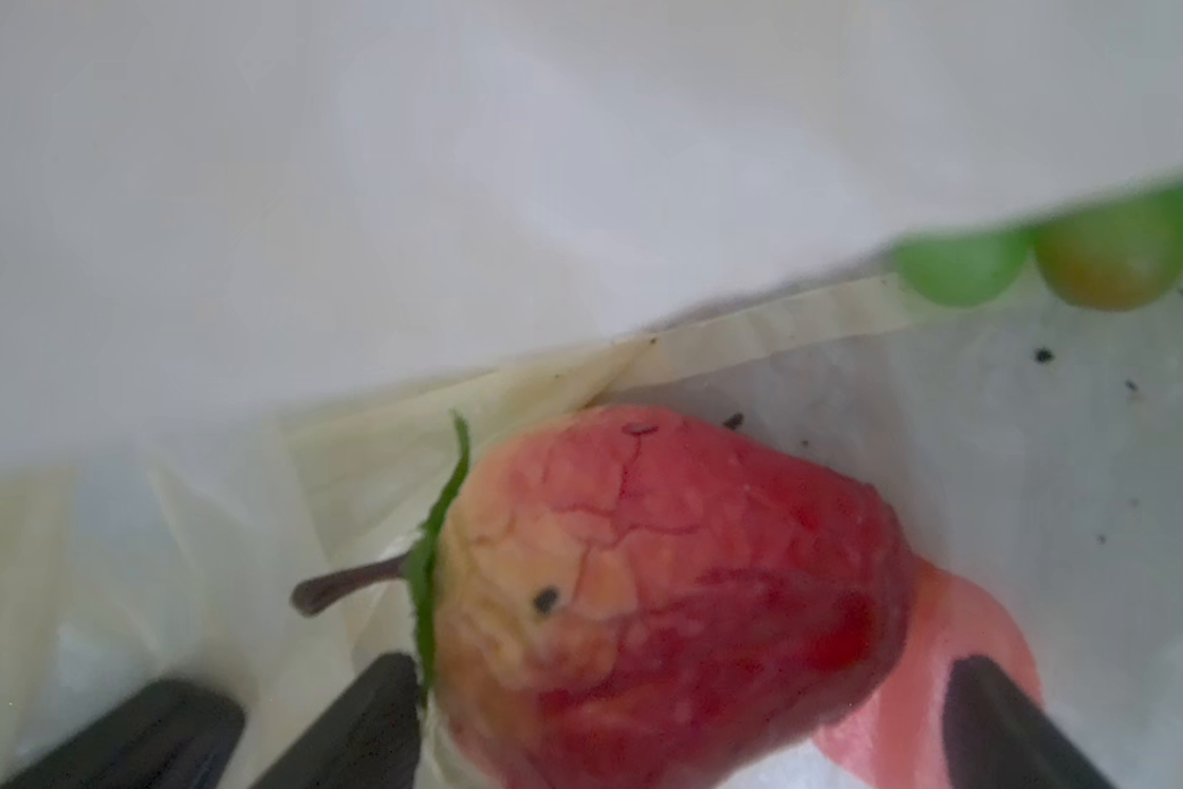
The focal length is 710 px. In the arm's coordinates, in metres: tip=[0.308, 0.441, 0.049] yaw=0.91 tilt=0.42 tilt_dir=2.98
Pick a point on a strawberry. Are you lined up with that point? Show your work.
Strawberry: at (666, 599)
Spot straight below the gripper: (695, 695)
Error right in the picture ≈ -0.001 m
Error up in the picture ≈ 0.017 m
Picture right, in the arm's axes = (cos(yaw), sin(yaw)) = (cos(0.91), sin(0.91)) = (0.614, 0.790)
Picture up, in the arm's axes = (-sin(yaw), cos(yaw)) = (-0.790, 0.614)
Move = error right × picture right + error up × picture up = -0.001 × (0.614, 0.790) + 0.017 × (-0.790, 0.614) = (-0.014, 0.010) m
Goal = tip + move = (0.308, 0.441) + (-0.014, 0.010) = (0.294, 0.451) m
Distance to move = √((-0.014)² + 0.010²) = 0.017 m
Lined up (within 0.02 m)? 0.017 < 0.02, so yes
